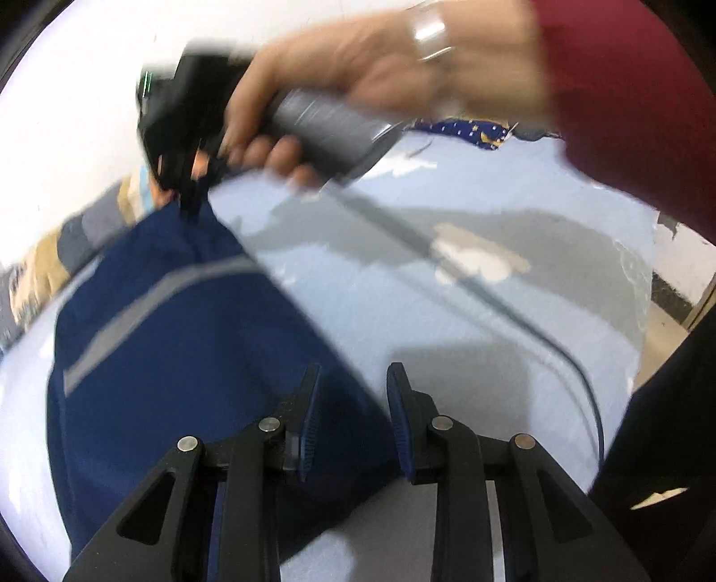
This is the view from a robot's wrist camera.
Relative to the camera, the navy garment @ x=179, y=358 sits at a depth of 13.9 centimeters.
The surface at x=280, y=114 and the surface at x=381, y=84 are 4.8 centimeters apart.
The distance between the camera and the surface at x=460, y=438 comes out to 6.4 centimeters.
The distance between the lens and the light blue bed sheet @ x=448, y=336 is 17.8 centimeters.
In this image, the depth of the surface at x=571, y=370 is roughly 13.7 centimeters.
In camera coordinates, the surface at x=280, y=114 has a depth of 10.0 centimeters.
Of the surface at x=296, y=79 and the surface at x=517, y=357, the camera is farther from the surface at x=517, y=357.
